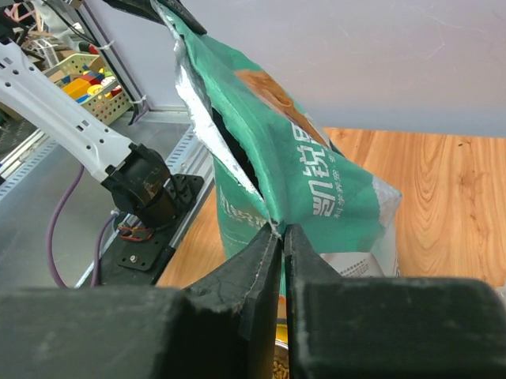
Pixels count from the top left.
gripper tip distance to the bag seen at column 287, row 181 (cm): 2.1
